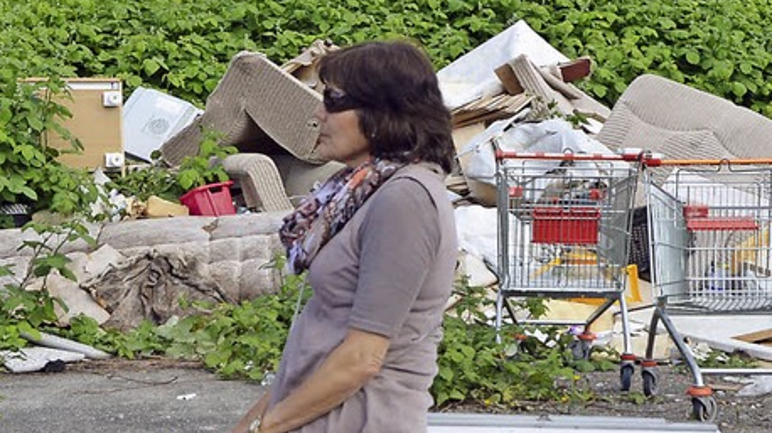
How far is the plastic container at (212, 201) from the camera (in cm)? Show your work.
Opposite edges: (181, 204), (232, 193)
Actual span ~ 35.0 cm
Span in pixels = sqrt((232 - 181)**2 + (204 - 193)**2) = 52 px
Focal length ~ 1520 px
Depth = focal length * actual span / span in pixels = 1520 * 35.0 / 52 = 1023.1 cm
